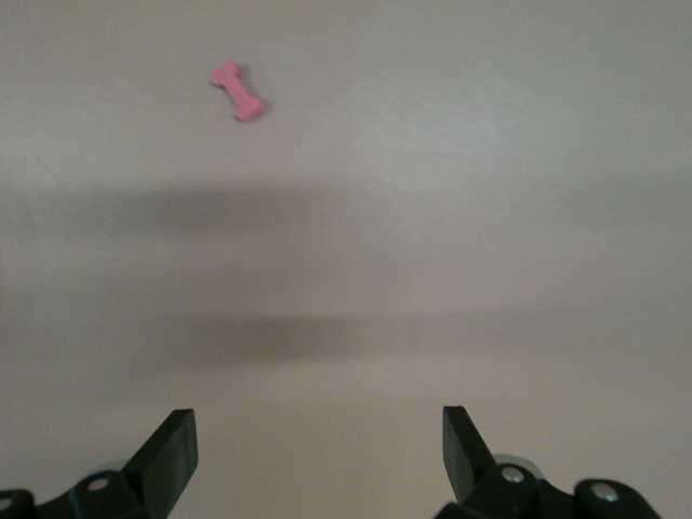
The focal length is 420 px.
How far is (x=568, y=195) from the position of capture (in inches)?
10.15

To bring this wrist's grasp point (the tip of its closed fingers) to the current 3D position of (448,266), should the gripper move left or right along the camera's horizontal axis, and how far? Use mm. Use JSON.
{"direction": "right", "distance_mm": 74}

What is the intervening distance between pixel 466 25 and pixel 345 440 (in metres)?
0.272

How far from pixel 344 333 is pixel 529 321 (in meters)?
0.122

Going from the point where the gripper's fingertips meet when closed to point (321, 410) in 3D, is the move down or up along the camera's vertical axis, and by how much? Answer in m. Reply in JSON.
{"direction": "down", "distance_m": 0.041}

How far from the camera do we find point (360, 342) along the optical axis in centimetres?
27.4

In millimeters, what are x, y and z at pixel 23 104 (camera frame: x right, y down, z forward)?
(-183, -88, 233)

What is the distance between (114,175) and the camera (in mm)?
244

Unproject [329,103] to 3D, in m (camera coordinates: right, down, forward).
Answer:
(-0.011, -0.091, 0.241)

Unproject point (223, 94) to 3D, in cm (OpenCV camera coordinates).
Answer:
(-7.1, -9.5, 23.7)

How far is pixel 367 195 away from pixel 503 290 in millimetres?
108

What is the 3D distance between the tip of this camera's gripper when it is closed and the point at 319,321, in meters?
0.108

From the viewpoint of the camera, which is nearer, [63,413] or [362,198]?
[362,198]

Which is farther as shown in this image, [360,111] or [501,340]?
[501,340]

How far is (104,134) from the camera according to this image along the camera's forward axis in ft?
0.783

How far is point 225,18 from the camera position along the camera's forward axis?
22.8 centimetres

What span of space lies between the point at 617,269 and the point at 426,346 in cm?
13.3

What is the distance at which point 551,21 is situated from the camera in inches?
9.26

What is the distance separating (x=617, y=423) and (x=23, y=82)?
1.421ft

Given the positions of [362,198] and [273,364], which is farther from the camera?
[273,364]

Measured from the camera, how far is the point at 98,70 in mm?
231

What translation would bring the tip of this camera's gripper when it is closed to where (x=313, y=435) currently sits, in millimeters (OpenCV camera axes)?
(-14, 60, 123)

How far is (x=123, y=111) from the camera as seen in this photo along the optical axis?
0.237m

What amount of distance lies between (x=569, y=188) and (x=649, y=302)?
9.7cm

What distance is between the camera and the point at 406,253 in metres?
0.262
